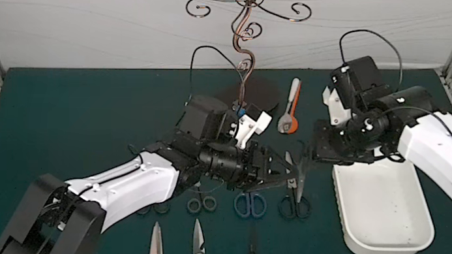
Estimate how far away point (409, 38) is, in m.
1.203
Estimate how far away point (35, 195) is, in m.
0.527
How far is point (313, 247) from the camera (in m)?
0.939
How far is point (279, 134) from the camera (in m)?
1.129
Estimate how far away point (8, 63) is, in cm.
124.7
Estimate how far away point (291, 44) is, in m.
1.224
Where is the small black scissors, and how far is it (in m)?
(210, 203), 0.990 m
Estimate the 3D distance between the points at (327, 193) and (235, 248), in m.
0.230
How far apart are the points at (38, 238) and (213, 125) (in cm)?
31.9
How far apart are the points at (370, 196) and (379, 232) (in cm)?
7.4
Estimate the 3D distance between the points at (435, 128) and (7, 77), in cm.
106.0
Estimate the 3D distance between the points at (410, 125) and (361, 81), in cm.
11.3
